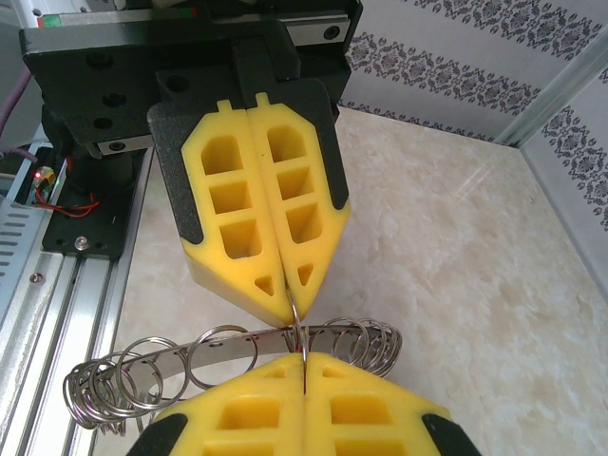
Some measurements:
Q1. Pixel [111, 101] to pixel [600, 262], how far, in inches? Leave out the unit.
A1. 31.0

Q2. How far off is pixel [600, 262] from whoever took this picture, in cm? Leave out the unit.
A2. 64.3

